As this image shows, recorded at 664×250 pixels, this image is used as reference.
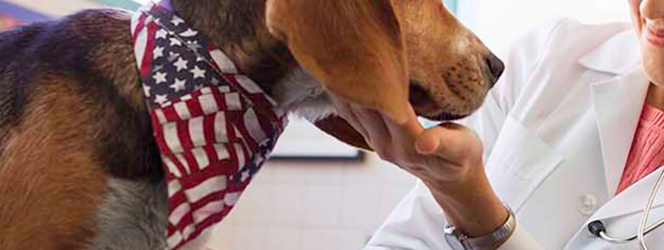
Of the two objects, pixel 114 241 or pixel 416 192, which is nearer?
pixel 114 241

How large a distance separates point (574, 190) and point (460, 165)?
0.64 metres

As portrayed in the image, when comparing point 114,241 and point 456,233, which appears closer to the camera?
point 114,241

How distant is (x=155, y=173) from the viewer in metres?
0.96

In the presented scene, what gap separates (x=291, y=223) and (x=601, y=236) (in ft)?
8.49

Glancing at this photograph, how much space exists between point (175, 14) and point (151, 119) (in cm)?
12

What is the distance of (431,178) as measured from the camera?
1.15 meters

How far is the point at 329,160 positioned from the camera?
158 inches

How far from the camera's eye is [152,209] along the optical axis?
972 mm

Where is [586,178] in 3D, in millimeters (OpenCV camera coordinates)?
(413, 87, 1706)

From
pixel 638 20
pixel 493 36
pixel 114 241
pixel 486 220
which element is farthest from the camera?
pixel 493 36

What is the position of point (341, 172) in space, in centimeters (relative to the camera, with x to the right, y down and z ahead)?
(4, 18, 399)

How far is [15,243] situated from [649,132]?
1.17m

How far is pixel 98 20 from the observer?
107 centimetres

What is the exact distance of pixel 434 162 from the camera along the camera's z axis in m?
1.09

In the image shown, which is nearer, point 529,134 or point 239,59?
point 239,59

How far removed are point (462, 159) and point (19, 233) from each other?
455mm

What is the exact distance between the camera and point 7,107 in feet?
3.27

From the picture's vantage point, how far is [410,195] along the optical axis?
180 centimetres

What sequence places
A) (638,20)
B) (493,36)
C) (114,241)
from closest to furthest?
(114,241), (638,20), (493,36)

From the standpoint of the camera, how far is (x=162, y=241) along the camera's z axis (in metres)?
0.99

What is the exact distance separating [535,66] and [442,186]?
74 centimetres

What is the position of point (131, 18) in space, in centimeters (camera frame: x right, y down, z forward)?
(-21, -11, 108)
